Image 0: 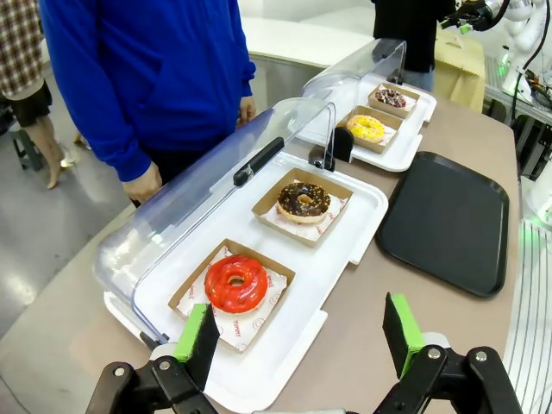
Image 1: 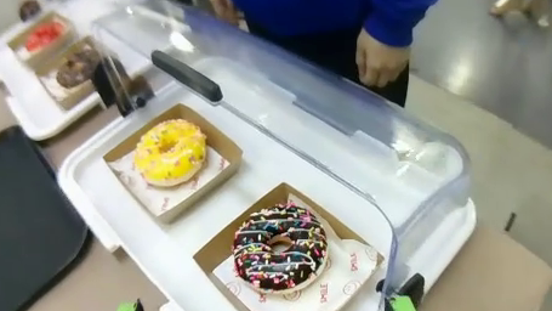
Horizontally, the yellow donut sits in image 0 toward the right.
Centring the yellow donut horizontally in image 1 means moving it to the right.
